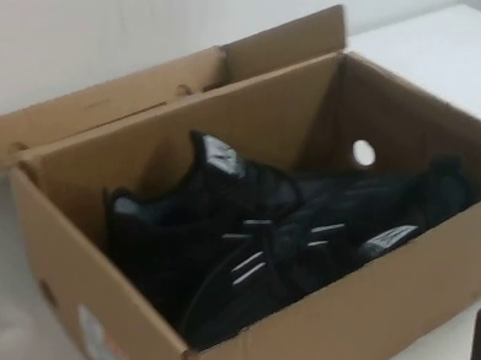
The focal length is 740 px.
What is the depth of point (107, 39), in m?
0.78
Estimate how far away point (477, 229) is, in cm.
52.2
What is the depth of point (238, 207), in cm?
55.8
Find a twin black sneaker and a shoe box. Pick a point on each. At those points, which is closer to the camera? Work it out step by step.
Twin black sneaker: pixel (246, 237), depth ≈ 55.6 cm
Shoe box: pixel (282, 92), depth ≈ 64.4 cm
Depths: 55.6 < 64.4
Closer: twin black sneaker
